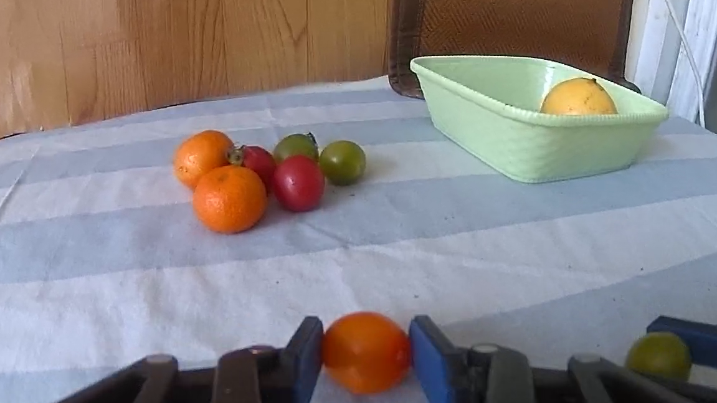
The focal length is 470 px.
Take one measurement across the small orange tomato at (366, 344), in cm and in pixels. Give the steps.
Actual size ~ 2.9 cm
Edge pixels: (366, 311), (366, 395)
Size in pixels = 395 - 311 = 84 px
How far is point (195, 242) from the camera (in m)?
0.229
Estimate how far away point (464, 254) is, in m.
0.231
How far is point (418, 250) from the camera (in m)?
0.232
